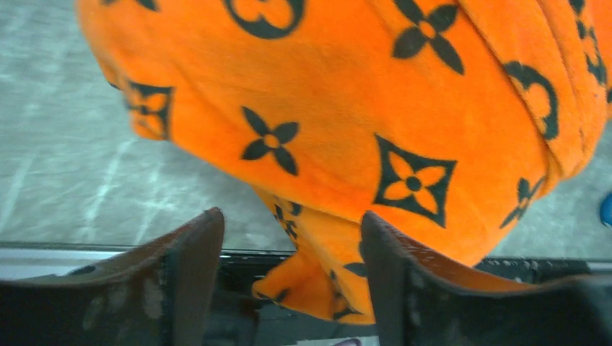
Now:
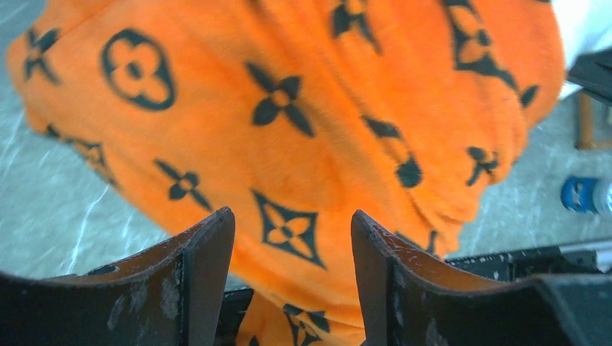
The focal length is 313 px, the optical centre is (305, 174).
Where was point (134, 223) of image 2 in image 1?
[165, 170]
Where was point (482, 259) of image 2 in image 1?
[507, 262]
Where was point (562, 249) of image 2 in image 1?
[591, 266]
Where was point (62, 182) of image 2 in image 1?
[99, 117]
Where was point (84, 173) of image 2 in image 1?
[122, 111]
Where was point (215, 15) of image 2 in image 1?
out of view
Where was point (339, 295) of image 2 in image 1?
hidden
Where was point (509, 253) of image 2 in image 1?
[535, 260]
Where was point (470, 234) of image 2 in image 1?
hidden
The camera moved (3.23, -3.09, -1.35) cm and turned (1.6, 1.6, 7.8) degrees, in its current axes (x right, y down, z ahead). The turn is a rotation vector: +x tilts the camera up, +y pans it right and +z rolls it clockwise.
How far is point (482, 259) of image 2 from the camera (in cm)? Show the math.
In image 1: (507, 262)
Lens distortion: small
With the camera's turn undone = (507, 262) rotated by (-1.6, -1.6, -7.8) degrees = (507, 242)
Parallax in x = 507 - 482 = 25 px
Pixels from centre = 507 - 305 = 202 px
Depth = (focal length * move right - pixels from centre * move ahead) / parallax = (313 * 3.23 - 202 * (-1.35)) / 25 = (1010.99 - (-272.7)) / 25 = 1283.69 / 25 = 51.3 cm
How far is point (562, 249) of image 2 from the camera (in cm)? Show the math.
In image 1: (591, 266)
Lens distortion: small
With the camera's turn undone = (591, 266) rotated by (-1.6, -1.6, -7.8) degrees = (587, 235)
Parallax in x = 587 - 562 = 25 px
Pixels from centre = 587 - 305 = 282 px
Depth = (focal length * move right - pixels from centre * move ahead) / parallax = (313 * 3.23 - 282 * (-1.35)) / 25 = (1010.99 - (-380.7)) / 25 = 1391.69 / 25 = 55.7 cm
